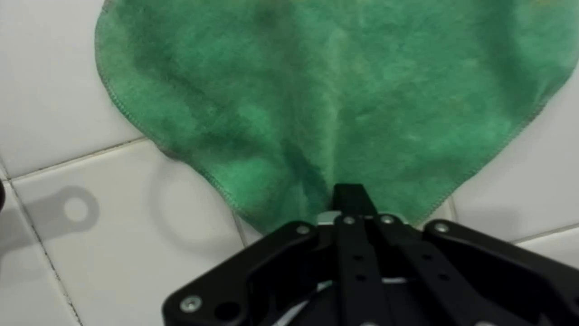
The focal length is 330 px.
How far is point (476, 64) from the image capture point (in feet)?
0.529

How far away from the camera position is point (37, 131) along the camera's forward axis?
0.178m

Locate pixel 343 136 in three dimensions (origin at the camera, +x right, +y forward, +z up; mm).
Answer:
(26, 166, 14)

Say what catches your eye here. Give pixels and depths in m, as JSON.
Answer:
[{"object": "rag", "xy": [398, 99], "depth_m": 0.164}]

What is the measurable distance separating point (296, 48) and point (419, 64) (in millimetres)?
60

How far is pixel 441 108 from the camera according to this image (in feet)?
0.538

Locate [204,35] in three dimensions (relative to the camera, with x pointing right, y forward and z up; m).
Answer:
(-0.043, 0.162, 0.064)

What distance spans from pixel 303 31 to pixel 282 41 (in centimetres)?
1.1

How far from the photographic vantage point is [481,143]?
16.4 cm

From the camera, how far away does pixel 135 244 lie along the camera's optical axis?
19.0 centimetres

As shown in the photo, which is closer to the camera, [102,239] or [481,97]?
[481,97]

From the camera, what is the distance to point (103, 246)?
191mm

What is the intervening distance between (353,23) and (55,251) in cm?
20.7

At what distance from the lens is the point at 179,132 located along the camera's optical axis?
171 mm

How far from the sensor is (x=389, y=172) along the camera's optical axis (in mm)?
169

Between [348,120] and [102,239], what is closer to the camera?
[348,120]

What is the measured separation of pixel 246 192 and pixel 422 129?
0.094m
